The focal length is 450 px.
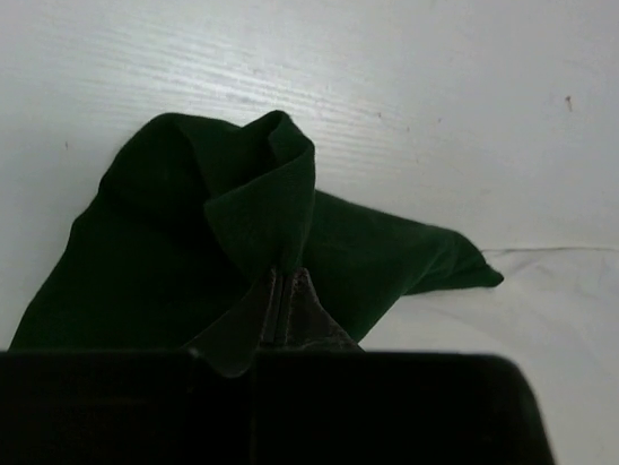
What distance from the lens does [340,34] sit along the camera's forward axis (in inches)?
9.16

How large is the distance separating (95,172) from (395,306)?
184 millimetres

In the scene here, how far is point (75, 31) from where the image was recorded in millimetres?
203

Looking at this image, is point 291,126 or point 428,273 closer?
point 291,126

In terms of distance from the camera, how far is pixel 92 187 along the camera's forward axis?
0.714 ft

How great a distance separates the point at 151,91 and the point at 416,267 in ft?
0.542

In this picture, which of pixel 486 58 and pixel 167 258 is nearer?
pixel 167 258

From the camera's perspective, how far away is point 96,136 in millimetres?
214

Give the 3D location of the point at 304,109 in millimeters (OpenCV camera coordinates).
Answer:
(-3, -66, 236)

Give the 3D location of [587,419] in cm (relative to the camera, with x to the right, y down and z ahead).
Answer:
(20.7, 13.8, 33.0)

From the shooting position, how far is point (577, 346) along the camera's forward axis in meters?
0.314

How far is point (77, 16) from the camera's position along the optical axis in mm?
202

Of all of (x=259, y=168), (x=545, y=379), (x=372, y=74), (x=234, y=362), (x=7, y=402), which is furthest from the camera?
(x=545, y=379)

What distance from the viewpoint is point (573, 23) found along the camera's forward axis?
0.867 ft

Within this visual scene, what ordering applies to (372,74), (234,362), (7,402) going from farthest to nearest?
1. (372,74)
2. (234,362)
3. (7,402)

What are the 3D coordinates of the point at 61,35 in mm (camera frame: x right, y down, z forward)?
(-116, -92, 202)

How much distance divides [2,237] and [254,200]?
13.6 cm

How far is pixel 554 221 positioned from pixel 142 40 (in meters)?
0.266

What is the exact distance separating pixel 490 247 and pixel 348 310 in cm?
11.0

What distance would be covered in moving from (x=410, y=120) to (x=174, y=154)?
5.15 inches

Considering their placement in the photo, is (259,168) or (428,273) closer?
(259,168)

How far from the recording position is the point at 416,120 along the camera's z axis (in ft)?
0.827

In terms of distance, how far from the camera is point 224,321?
9.6 centimetres
